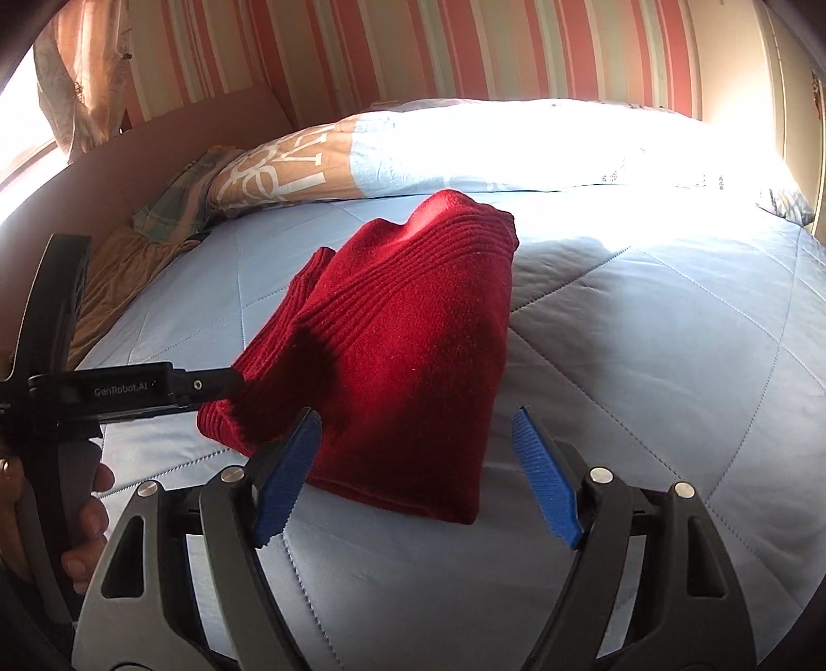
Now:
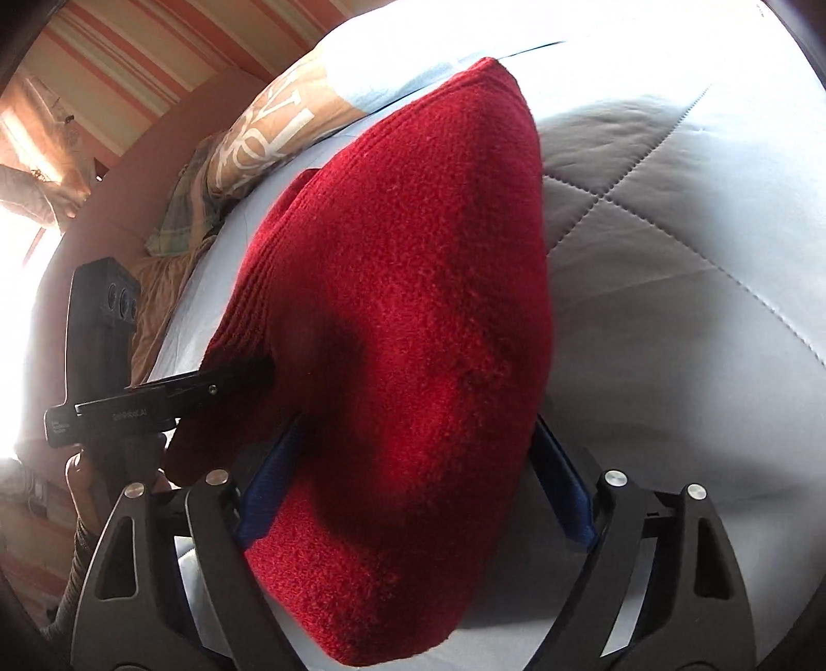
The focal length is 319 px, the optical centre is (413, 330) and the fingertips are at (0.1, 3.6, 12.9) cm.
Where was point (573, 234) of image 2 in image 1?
[509, 317]
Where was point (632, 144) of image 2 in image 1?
[568, 268]
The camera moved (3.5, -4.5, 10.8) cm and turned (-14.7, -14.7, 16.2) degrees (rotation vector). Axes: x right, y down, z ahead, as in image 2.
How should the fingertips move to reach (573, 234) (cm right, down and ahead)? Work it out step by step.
Same point in image 1: (509, 317)
Lens distortion: too large to triangulate
Depth ~ 13.6 cm
Right of the camera ~ 7.8 cm
Down from the camera ~ -4.7 cm
Offset = (right, down, depth) - fingertips = (7.8, -4.7, 13.6) - (0.1, 3.6, 12.9) = (7.7, -8.3, 0.7) cm
Between the fingers? no
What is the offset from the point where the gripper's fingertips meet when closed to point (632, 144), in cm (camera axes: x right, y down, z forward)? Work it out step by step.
Same point in image 1: (568, 268)
Lens distortion: too large to triangulate
Depth ~ 13.9 cm
Right of the camera ~ 13.7 cm
Down from the camera ~ -11.7 cm
Offset = (right, down, depth) - fingertips = (13.7, -11.7, 13.9) - (0.1, 3.6, 12.9) = (13.6, -15.3, 1.0) cm
Between the fingers? no
